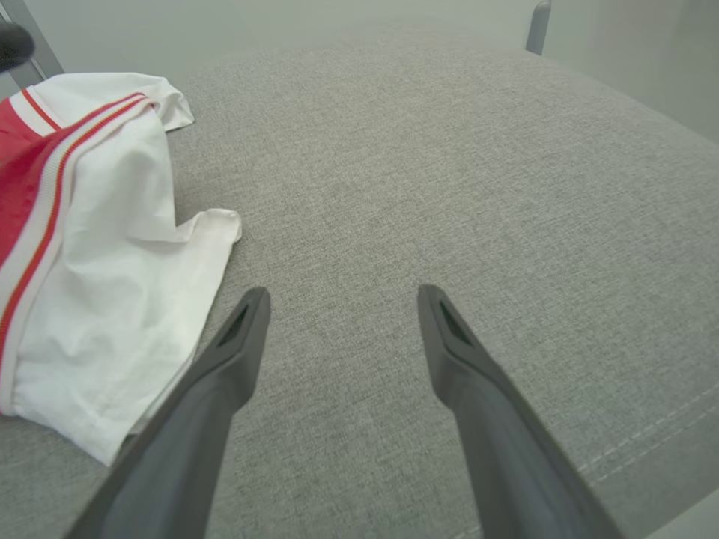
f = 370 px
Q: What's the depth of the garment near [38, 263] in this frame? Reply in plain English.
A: The depth is 13.4 cm.
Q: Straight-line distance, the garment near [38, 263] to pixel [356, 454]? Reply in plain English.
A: They're about 14.3 cm apart.
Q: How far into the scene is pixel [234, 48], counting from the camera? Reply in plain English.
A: Approximately 64.2 cm.
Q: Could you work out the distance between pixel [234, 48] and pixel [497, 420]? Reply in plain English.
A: About 75.7 cm apart.
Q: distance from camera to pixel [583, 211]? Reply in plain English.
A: 19.6 cm.
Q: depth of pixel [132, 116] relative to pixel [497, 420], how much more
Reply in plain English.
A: Close to 8.5 cm.
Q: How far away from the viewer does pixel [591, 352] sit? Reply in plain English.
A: Depth: 15.5 cm.
